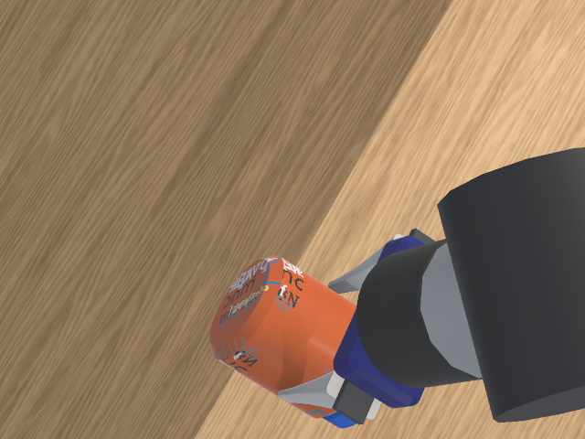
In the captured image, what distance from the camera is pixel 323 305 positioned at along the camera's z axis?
1.033m

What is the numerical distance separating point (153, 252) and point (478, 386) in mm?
992

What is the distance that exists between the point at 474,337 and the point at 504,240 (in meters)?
0.053

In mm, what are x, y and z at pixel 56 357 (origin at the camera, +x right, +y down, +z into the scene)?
(-308, 179, 2289)

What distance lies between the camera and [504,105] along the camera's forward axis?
144.5 centimetres

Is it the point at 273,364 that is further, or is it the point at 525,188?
the point at 273,364

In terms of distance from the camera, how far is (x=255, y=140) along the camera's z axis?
2.354 m

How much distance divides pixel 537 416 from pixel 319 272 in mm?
579

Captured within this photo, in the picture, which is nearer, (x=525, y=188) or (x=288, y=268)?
(x=525, y=188)

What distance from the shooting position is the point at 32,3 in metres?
2.409

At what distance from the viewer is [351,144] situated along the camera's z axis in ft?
7.710

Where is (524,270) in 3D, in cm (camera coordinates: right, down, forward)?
(10.4, 2.3, 78.7)

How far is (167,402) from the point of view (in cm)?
227.1

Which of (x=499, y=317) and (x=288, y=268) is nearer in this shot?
(x=499, y=317)

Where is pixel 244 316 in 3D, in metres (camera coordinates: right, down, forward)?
(-0.028, 0.057, 1.023)

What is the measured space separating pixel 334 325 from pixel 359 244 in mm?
391

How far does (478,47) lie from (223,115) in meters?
0.939

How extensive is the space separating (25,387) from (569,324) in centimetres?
158.6

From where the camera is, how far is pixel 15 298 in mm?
2309

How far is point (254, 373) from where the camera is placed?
1.034m

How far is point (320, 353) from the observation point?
40.38 inches
